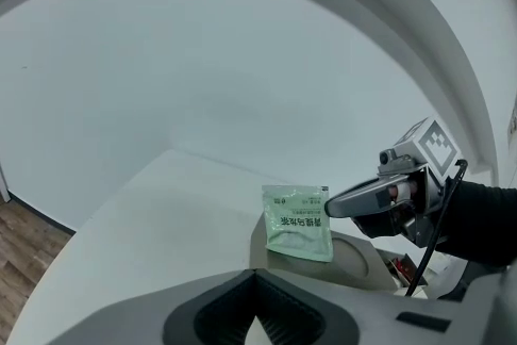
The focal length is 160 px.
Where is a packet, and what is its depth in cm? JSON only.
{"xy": [299, 223], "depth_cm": 18.7}
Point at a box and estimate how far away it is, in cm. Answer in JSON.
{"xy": [364, 262], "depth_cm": 22.7}
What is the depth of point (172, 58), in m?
0.338
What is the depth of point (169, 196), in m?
0.298
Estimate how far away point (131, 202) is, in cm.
24.4
